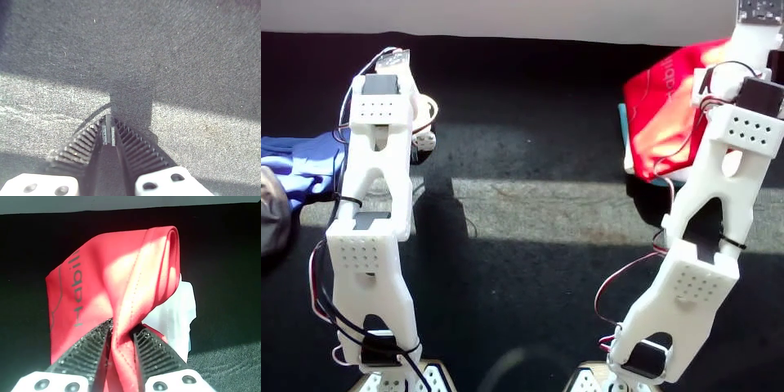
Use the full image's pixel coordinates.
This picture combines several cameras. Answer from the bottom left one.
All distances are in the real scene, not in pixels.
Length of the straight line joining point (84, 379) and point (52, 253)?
0.274 metres
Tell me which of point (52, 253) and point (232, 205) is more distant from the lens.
Point (232, 205)
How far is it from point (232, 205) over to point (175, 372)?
0.409 metres
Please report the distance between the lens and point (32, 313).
0.276 metres
